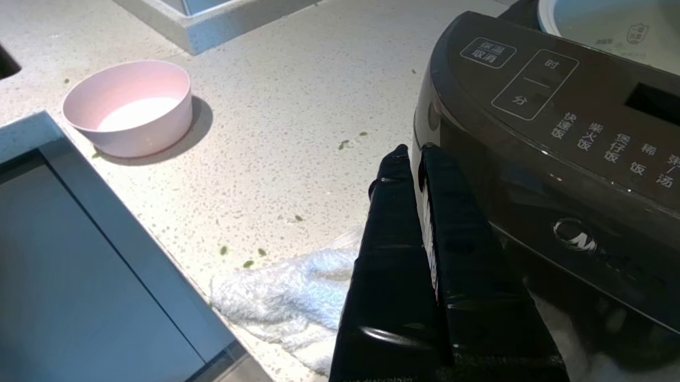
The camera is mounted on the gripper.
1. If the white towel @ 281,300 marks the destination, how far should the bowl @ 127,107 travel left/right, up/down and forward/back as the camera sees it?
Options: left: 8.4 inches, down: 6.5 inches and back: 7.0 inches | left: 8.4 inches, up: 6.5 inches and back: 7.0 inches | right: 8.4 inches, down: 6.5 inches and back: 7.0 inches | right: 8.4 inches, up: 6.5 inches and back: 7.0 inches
right: 8.4 inches, down: 6.5 inches and back: 7.0 inches
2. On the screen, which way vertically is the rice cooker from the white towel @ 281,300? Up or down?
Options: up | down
up
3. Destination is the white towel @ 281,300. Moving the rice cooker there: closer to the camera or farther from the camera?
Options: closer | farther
farther
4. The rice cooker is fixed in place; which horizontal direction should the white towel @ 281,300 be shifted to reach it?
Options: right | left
right
